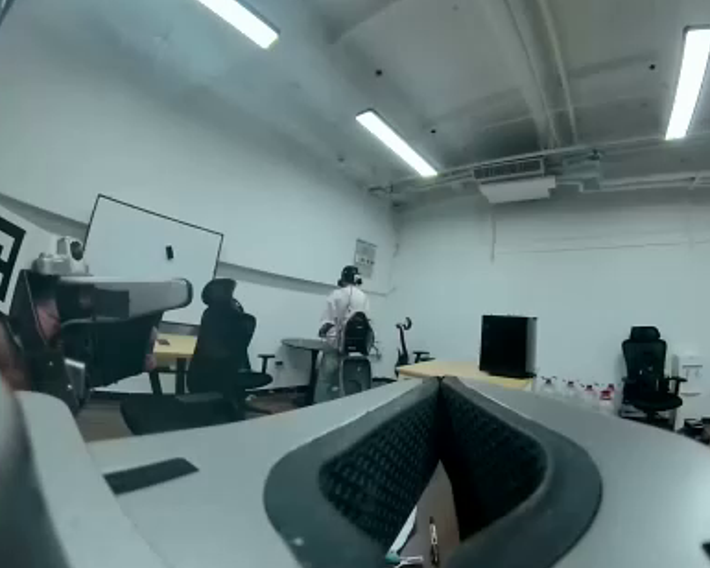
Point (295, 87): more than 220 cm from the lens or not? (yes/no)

Yes.

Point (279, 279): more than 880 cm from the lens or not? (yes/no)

No.

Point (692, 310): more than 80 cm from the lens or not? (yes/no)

Yes.

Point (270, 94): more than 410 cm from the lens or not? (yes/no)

No.

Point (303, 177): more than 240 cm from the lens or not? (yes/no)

Yes.

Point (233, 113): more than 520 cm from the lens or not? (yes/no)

No.

